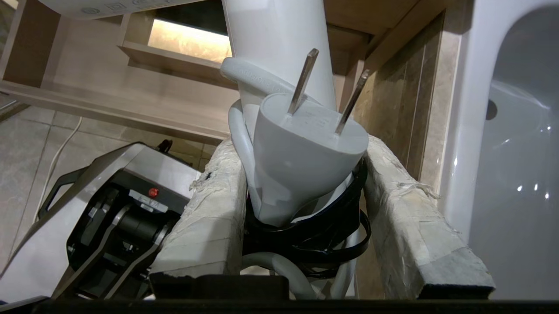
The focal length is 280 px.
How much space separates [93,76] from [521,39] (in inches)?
48.98

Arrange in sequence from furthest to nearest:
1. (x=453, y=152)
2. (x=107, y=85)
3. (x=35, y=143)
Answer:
(x=35, y=143) > (x=107, y=85) > (x=453, y=152)

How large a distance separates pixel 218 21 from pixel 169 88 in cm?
28.7

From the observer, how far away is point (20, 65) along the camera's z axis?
2.549ft

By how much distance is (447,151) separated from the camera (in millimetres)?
593

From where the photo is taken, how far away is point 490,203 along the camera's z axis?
966 millimetres

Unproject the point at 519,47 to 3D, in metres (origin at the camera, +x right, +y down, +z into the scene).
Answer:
(0.690, -0.320, 0.802)

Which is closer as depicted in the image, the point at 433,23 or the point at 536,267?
the point at 433,23

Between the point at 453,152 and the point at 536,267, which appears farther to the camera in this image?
the point at 536,267

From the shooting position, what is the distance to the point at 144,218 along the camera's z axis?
0.900m

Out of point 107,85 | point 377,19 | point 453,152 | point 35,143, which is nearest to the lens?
point 453,152

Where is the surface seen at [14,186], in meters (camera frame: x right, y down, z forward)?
(-1.000, 0.106, 1.055)

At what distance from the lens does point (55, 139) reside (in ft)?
3.551

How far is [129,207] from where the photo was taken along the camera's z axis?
90.1 centimetres

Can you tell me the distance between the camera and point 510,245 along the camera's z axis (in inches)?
37.43

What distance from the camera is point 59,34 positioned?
866 mm

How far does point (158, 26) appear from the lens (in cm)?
92.1

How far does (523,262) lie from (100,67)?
5.002 ft

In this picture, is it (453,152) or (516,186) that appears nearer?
(453,152)

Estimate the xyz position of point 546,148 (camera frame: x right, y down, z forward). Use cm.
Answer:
(94.5, -3.8, 99.0)

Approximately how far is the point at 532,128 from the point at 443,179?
0.713m

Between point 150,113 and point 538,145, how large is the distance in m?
1.331

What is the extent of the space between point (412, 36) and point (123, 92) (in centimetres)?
85.7
